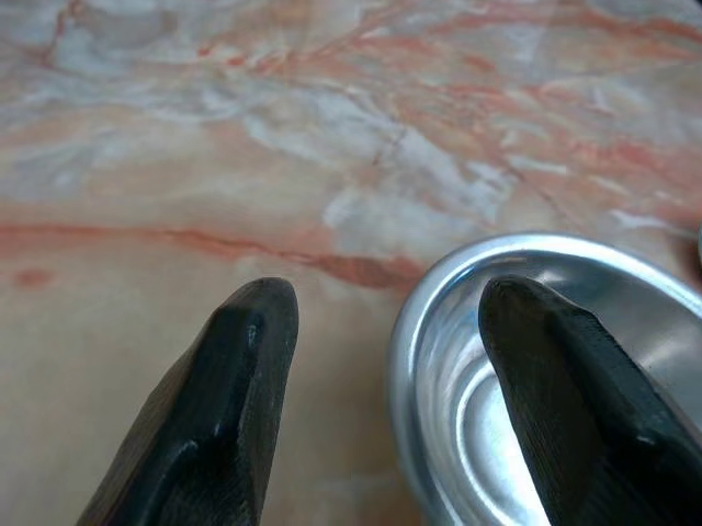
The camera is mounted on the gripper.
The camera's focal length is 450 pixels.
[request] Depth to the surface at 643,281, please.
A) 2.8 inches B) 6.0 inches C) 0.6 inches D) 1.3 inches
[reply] B
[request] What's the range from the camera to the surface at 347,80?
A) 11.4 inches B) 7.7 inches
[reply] A
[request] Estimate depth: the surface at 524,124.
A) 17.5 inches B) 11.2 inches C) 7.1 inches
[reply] B
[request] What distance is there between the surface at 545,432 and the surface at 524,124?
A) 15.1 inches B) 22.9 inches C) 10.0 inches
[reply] C
